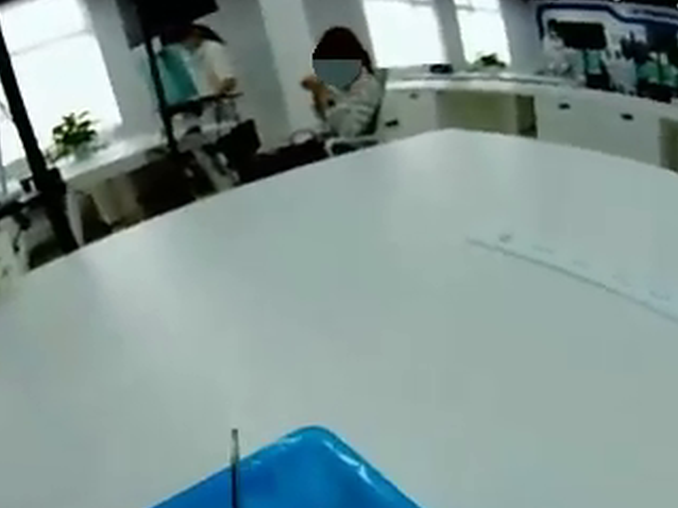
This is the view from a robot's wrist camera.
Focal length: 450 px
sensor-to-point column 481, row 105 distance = 3.19 metres
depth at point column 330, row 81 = 1.94 metres
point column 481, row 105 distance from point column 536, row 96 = 0.89 metres
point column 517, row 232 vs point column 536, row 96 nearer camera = point column 517, row 232
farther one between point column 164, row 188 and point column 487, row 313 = point column 164, row 188
